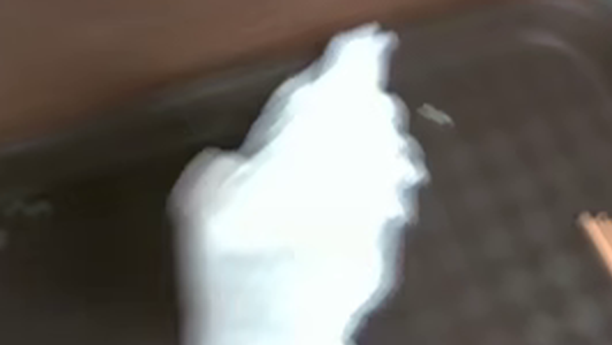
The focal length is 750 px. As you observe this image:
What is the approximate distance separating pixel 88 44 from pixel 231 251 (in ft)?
0.344

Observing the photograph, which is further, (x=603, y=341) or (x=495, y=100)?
(x=495, y=100)

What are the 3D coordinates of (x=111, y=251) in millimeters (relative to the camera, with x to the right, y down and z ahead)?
(-67, 27, 254)

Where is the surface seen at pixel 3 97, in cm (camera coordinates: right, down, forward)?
(-11.2, -2.8, 27.6)

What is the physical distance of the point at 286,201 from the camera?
250 mm

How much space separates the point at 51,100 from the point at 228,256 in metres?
0.094

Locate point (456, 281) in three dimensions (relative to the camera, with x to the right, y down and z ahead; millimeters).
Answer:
(53, 38, 261)

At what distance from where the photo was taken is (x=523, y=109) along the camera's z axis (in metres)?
0.289

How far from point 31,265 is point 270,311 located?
8.3 cm

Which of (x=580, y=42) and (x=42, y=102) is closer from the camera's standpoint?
(x=42, y=102)

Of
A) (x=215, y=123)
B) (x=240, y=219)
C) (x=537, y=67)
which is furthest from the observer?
(x=537, y=67)

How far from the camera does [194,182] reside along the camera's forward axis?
26.5cm

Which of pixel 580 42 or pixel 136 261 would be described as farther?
pixel 580 42

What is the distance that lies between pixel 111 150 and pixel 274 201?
64 mm

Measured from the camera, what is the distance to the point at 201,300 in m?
0.245

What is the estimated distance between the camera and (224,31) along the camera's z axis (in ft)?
0.970

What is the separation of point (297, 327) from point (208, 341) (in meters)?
0.029

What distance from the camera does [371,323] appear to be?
25.3 centimetres

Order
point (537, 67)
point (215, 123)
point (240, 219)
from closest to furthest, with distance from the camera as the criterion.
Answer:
1. point (240, 219)
2. point (215, 123)
3. point (537, 67)

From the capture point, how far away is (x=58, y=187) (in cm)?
26.1

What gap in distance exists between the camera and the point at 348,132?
0.859ft

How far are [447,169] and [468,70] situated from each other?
0.044 metres

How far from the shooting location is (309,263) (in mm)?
246
